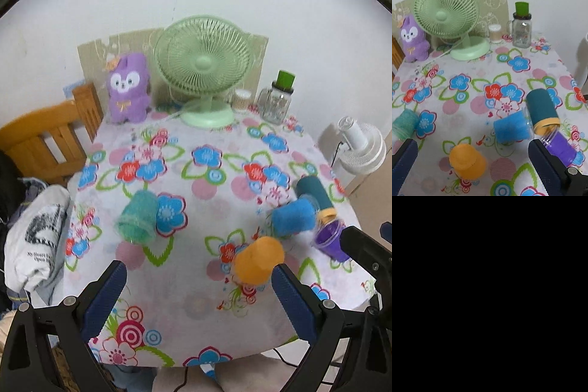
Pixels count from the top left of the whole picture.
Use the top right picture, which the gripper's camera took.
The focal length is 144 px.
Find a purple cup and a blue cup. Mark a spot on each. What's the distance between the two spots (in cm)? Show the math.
Purple cup: at (561, 148), depth ≈ 23.2 cm
Blue cup: at (512, 127), depth ≈ 28.6 cm
Difference across the image ≈ 9.9 cm
Depth difference = 28.6 - 23.2 = 5.4 cm
Total distance = √(difference across the image² + depth difference²) = √(9.9² + 5.4²) = 11.3 cm
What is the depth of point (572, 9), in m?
0.479
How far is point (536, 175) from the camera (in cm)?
26.2
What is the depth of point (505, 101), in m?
0.398
